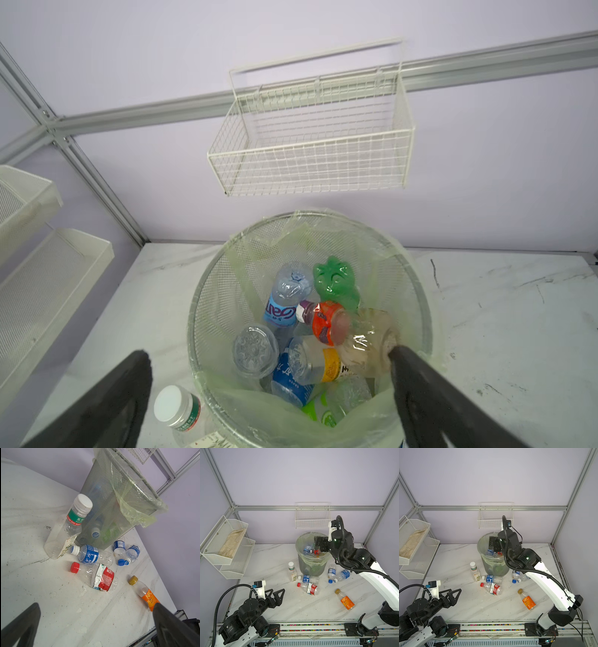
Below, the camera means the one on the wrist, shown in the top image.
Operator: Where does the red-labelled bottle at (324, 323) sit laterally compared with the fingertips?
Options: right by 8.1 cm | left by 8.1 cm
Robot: right by 8.1 cm
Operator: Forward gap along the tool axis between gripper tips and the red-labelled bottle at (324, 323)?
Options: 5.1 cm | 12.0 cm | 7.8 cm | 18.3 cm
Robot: 18.3 cm
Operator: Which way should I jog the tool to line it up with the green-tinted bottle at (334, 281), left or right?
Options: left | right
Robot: right
